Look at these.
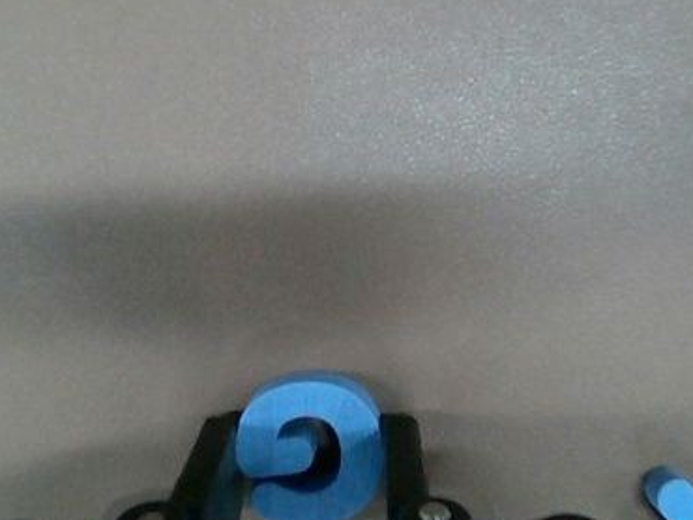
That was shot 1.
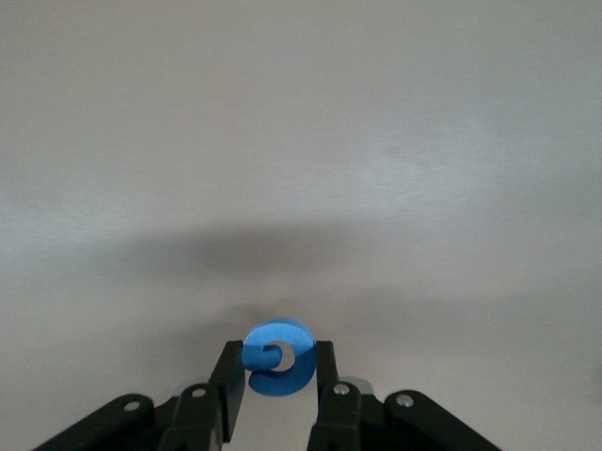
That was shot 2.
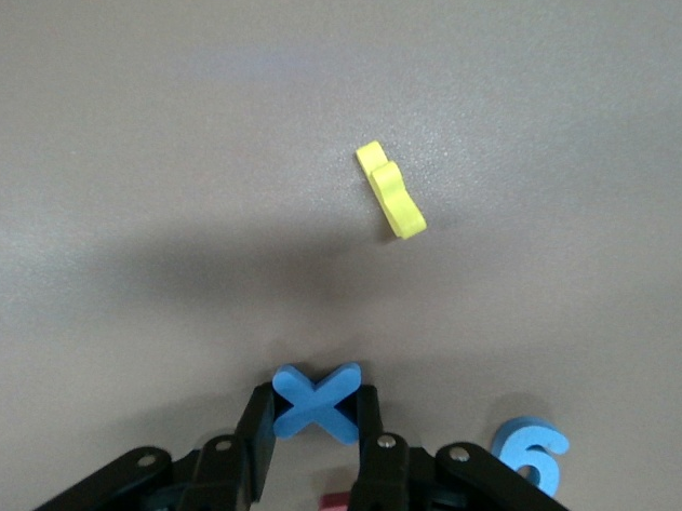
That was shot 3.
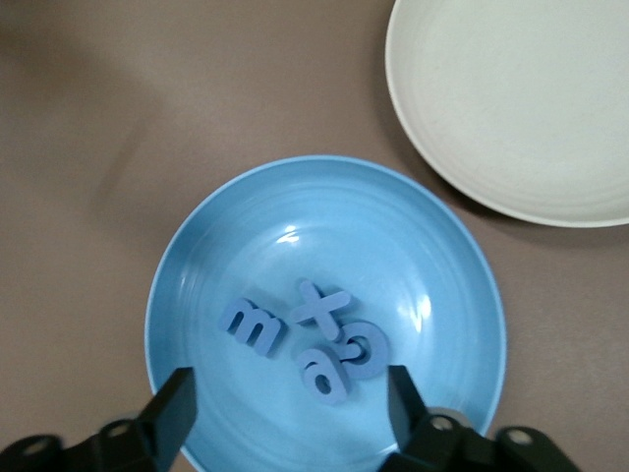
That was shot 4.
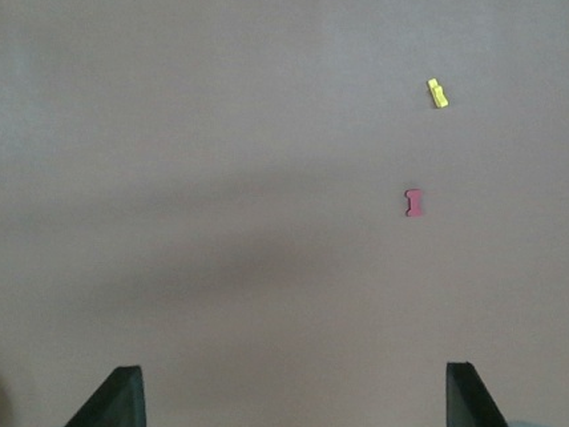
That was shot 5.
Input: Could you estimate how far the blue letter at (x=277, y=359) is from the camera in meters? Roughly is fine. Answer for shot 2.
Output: It's about 0.15 m away.
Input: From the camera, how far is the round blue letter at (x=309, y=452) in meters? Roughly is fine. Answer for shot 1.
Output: Estimated at 0.15 m.
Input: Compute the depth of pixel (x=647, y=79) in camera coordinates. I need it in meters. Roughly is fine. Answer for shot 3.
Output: Roughly 0.14 m from the viewpoint.
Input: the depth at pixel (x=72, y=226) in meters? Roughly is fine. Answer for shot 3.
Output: Pixel (x=72, y=226) sits about 0.15 m away.
